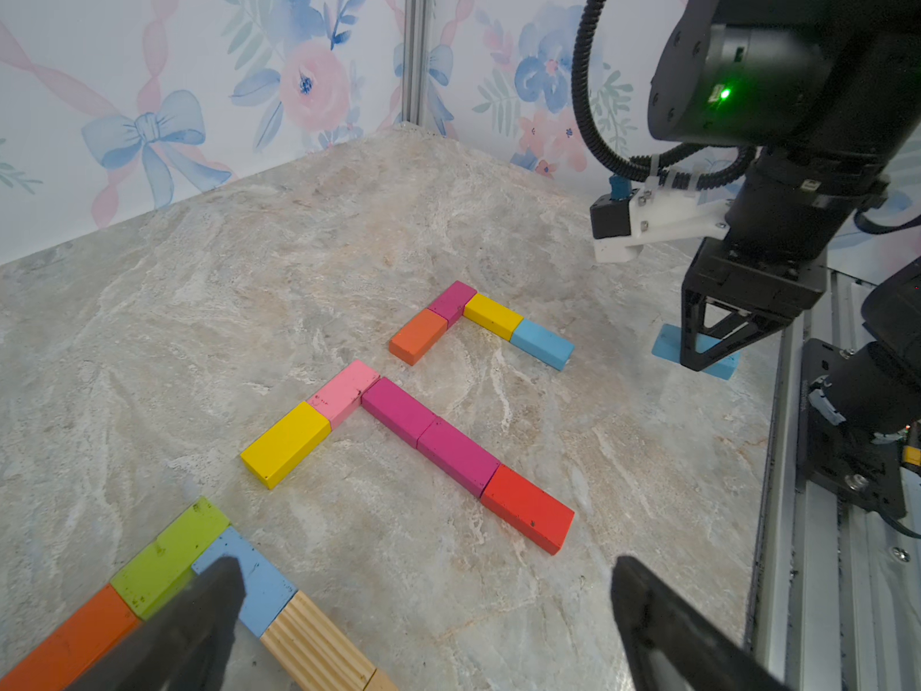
Question: Along the tool's pointing axis, how far past the tip is the blue block at (269, 591)?
A. 17.7 cm B. 38.6 cm C. 3.7 cm D. 8.1 cm
Answer: D

Question: How far do the fingertips need to slide left or right to match up with the wooden block at (307, 644)?
A. left 6.6 cm B. right 6.6 cm
Answer: A

Question: Left or right of the gripper: the blue block at (269, 591)?
A. right B. left
Answer: B

Question: How far is the wood block at (522, 505) in front of your fingers, counting only the gripper's forward direction?
A. 21.2 cm B. 13.6 cm
Answer: B

Question: What's the sideways correction so the jaws line up with the wood block at (522, 505)?
A. right 6.7 cm B. left 6.7 cm
Answer: A

Question: Still short of the wooden block at (307, 644) after the jaws advance 10 cm straight ahead?
A. Yes B. No
Answer: B

